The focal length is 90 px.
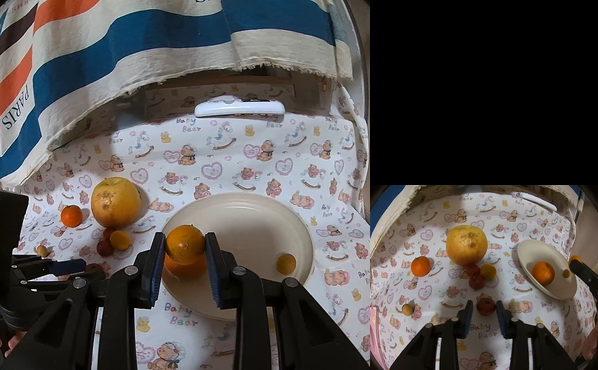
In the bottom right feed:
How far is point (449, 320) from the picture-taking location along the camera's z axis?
0.243 ft

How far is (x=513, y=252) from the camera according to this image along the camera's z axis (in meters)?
0.219

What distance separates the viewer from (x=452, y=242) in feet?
0.452

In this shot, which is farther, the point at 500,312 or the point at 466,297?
the point at 466,297

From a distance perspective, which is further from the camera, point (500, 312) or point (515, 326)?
point (500, 312)

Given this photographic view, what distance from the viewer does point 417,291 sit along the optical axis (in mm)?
146

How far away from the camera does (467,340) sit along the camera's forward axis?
0.103 m

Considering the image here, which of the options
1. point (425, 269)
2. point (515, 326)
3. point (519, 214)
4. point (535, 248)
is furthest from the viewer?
point (535, 248)

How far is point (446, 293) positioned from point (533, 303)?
0.523 feet

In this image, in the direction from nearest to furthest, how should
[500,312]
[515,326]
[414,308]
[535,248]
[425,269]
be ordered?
[515,326] < [500,312] < [414,308] < [425,269] < [535,248]

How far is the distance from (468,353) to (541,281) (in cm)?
16.9

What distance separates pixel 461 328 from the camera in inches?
2.70

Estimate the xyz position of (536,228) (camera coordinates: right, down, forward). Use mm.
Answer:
(174, -164, 224)

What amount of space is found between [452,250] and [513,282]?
12.7 centimetres

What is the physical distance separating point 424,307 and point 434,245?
6.25 inches

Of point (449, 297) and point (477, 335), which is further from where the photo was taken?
point (449, 297)

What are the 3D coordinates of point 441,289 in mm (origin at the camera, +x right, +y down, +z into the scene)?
(-80, 22, 152)

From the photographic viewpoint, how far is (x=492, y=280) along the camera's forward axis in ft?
0.546

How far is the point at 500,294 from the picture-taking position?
0.150 metres

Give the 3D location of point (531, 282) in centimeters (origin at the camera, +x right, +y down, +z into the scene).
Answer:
(9.9, 1.0, 16.6)

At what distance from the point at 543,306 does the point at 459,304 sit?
0.153 meters

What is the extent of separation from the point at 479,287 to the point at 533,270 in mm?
108

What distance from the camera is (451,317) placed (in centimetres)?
12.3
